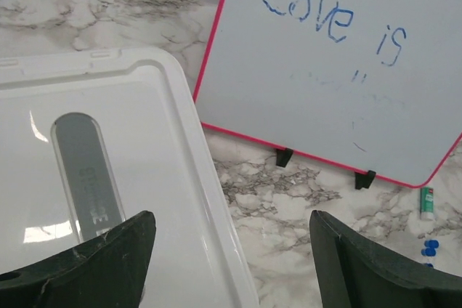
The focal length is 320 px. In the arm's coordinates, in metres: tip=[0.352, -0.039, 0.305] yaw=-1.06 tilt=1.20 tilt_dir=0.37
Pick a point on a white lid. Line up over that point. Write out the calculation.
White lid: pixel (9, 195)
Going straight down, the gripper lands at: (185, 244)
Gap right in the picture ~ -0.133 m
Gap up in the picture ~ 0.031 m
Picture right, in the arm's axes = (cos(yaw), sin(yaw)) = (cos(-1.06), sin(-1.06)) = (0.489, -0.872)
Picture up, in the arm's axes = (-sin(yaw), cos(yaw)) = (0.872, 0.489)
Move = gap right * picture right + gap up * picture up = -0.133 * (0.489, -0.872) + 0.031 * (0.872, 0.489) = (-0.038, 0.131) m
Target = tip + move = (0.352, -0.039) + (-0.038, 0.131) = (0.314, 0.092) m
Length of the move = sqrt((-0.038)**2 + 0.131**2) = 0.136 m
Lined up already (within 0.02 m)? 0.136 >= 0.02, so no
